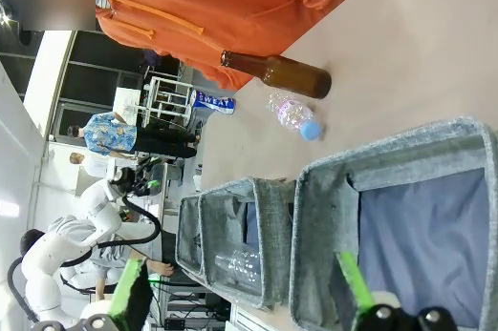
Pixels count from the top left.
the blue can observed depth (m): 1.030
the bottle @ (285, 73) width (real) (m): 0.051
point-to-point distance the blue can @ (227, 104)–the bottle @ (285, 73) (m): 0.501
